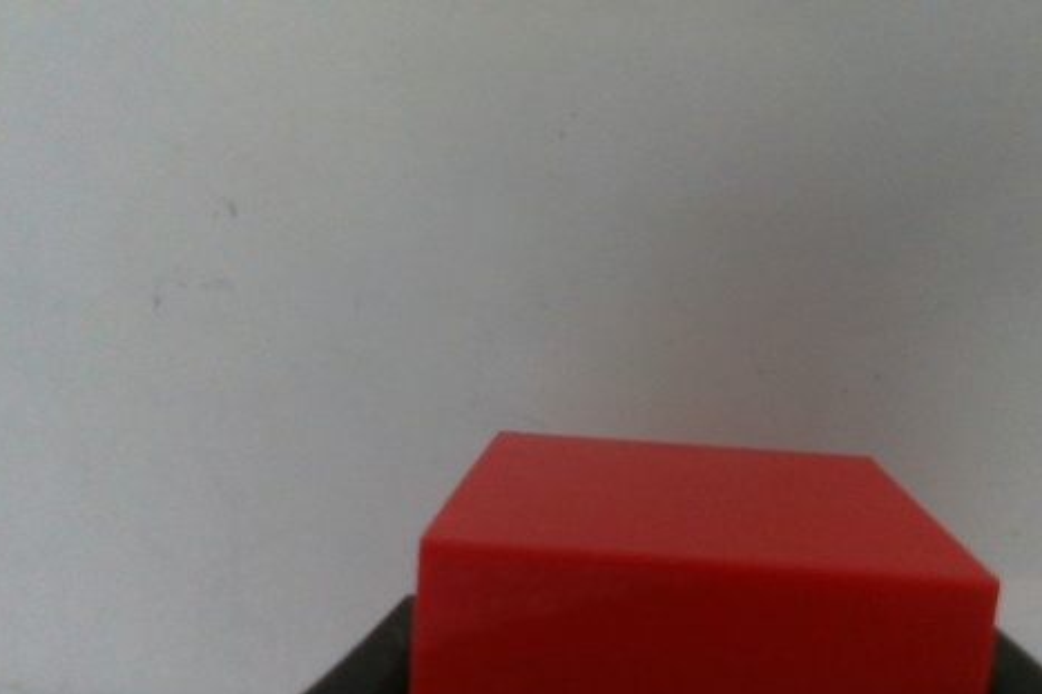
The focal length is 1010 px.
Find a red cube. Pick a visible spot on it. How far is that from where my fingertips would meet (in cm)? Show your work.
Where the fingertips would meet: at (672, 669), depth ≈ 11.9 cm
Red cube: at (701, 625), depth ≈ 9.5 cm
Ahead = object depth - fingertip depth = 9.5 - 11.9 = -2.4 cm
Right of the fingertips ≈ 0.1 cm
Down from the fingertips ≈ -1.0 cm
Total distance = √(ahead² + right² + down²) = √((-2.4)² + 0.1² + (-1.0)²) = 2.6 cm
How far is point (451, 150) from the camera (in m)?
0.156
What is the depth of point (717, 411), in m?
0.159
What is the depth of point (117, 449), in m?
0.165
